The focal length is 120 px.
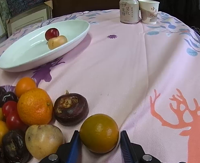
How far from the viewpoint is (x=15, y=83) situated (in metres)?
0.214

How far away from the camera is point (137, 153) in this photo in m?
0.074

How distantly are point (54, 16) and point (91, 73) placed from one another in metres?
1.161

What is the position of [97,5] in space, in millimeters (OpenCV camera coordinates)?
(-26, -703, 984)

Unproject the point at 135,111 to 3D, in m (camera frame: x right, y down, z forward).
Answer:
(0.040, 0.032, 0.134)

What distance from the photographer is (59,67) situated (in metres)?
0.223

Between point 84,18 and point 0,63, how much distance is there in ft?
1.162

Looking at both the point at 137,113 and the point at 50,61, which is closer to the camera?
the point at 137,113

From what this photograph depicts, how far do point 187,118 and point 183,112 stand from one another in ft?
0.034

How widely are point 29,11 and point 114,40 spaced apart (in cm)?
127.0

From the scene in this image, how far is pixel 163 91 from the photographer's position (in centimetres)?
14.8

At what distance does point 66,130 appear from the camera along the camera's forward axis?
133 mm

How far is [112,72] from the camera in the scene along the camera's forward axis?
0.650 feet

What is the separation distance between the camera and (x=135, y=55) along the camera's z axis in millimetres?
230

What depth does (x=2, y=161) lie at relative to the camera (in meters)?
0.080

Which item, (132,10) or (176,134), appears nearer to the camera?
(176,134)

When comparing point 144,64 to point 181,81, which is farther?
point 144,64

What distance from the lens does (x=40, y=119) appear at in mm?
119

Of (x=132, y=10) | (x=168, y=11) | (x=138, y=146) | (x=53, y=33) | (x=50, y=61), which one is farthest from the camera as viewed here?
(x=168, y=11)

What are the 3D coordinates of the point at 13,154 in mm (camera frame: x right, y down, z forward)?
(-96, 74, 93)

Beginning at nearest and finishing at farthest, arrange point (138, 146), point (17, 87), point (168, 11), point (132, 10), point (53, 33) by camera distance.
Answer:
point (138, 146) → point (17, 87) → point (53, 33) → point (132, 10) → point (168, 11)

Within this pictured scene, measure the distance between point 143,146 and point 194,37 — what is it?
13.60 inches

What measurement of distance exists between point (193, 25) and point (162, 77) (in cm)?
115.1
